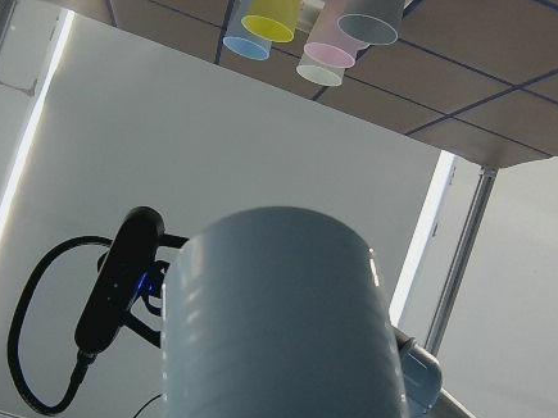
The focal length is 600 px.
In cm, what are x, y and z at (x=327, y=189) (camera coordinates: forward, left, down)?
(264.6, -21.2, -8.6)

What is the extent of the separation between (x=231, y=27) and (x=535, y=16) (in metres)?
0.43

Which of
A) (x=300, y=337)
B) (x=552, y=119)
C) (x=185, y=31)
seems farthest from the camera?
(x=185, y=31)

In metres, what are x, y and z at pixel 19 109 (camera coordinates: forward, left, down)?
(2.408, 1.058, -0.407)

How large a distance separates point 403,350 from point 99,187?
87.04 inches

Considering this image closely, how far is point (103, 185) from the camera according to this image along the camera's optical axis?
8.125 ft

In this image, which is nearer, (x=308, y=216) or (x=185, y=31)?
(x=308, y=216)

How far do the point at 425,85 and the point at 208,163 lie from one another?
154.1 cm

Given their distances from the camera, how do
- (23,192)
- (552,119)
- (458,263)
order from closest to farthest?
1. (552,119)
2. (458,263)
3. (23,192)

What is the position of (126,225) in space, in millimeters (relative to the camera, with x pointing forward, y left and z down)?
(337, 87, 9)

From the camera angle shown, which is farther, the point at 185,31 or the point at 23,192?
the point at 23,192

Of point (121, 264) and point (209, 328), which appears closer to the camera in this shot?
point (209, 328)

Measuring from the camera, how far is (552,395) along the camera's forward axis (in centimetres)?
276.3

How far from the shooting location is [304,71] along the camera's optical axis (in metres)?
0.99

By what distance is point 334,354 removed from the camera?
13.5 centimetres

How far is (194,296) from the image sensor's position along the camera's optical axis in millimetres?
154

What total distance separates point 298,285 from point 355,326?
17 mm

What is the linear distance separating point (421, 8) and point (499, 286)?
2119 millimetres

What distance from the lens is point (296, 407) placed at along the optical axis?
0.410 feet

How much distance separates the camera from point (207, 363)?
138 millimetres

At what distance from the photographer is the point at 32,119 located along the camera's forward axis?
7.936 ft

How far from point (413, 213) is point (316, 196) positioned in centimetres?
45.1

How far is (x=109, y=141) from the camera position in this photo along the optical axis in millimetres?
2479
